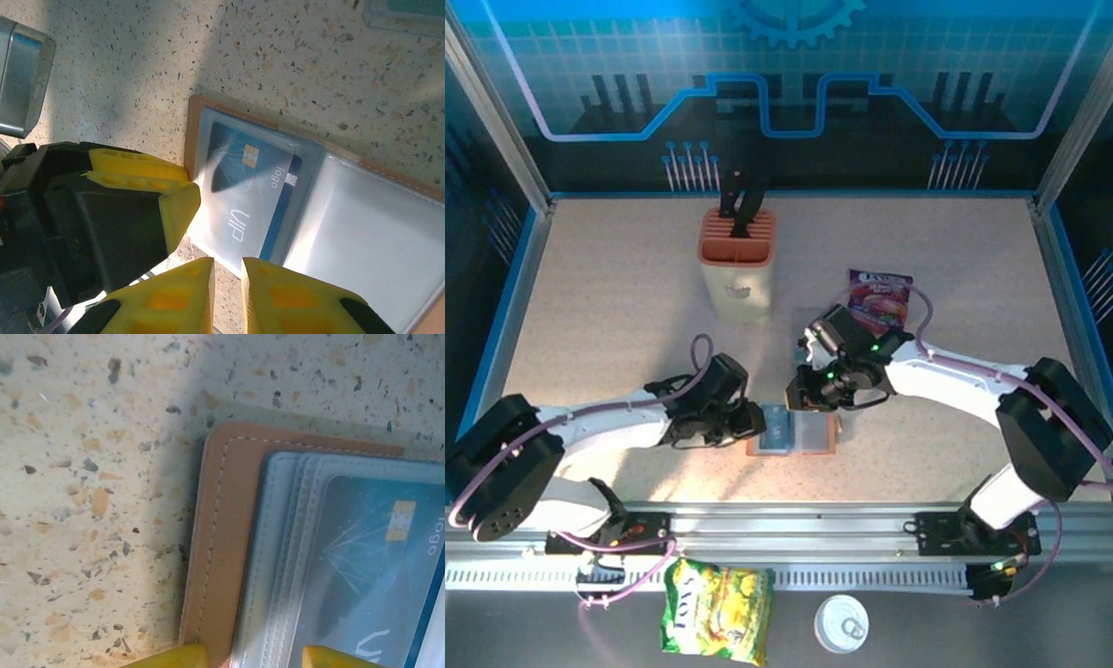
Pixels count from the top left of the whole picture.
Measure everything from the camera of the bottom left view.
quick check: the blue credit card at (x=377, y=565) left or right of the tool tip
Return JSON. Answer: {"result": "right"}
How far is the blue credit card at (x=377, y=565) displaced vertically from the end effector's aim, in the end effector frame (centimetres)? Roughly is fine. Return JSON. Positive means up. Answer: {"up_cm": 2}
